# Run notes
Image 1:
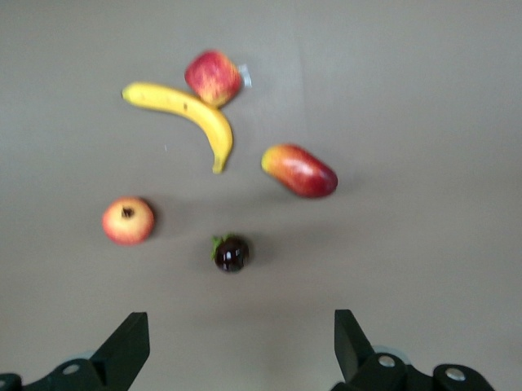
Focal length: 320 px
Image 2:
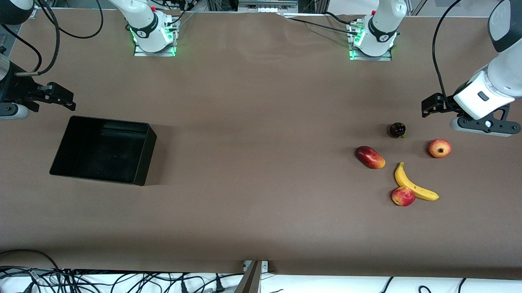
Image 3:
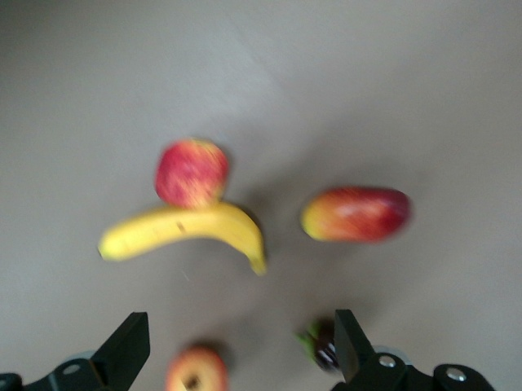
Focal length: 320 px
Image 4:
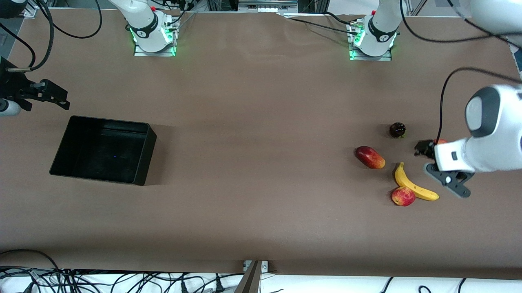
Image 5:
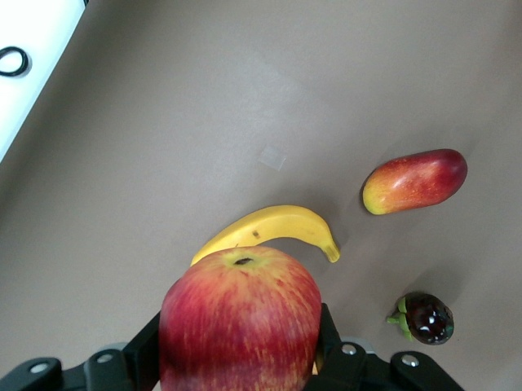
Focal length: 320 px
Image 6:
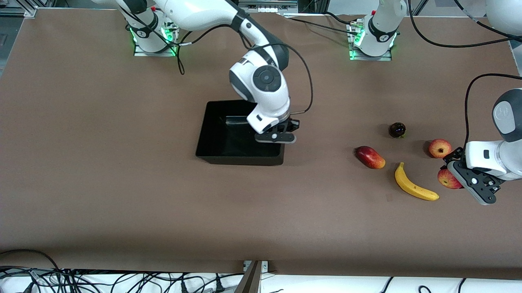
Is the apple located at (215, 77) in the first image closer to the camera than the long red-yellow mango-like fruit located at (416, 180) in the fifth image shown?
no
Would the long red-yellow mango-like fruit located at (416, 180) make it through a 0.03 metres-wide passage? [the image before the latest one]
no
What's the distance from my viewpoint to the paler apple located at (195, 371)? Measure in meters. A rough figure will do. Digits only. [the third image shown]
0.37
